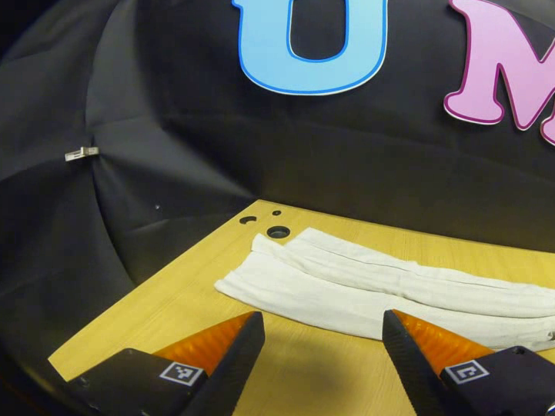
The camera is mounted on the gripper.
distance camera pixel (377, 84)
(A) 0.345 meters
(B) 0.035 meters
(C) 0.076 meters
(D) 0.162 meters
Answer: A
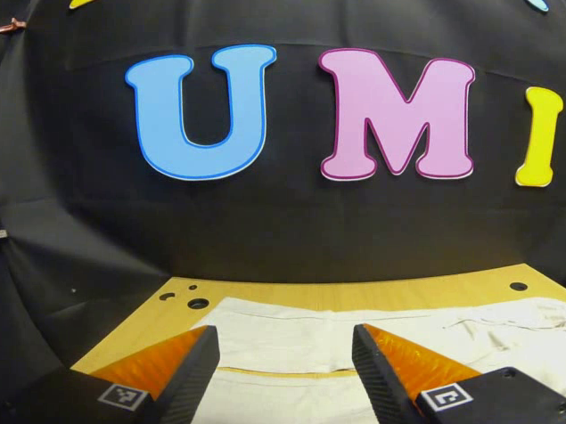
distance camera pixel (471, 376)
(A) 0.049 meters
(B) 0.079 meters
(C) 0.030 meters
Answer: B
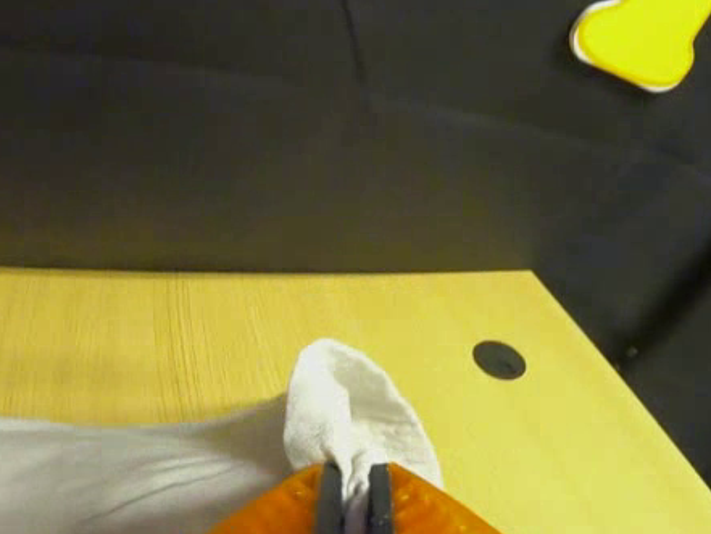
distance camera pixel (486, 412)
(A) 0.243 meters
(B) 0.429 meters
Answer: B
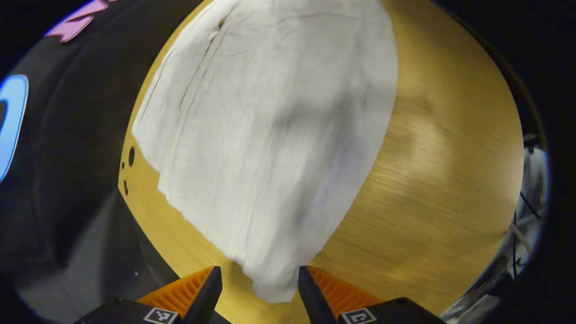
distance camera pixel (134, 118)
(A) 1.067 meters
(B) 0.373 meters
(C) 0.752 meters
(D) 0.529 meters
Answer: B
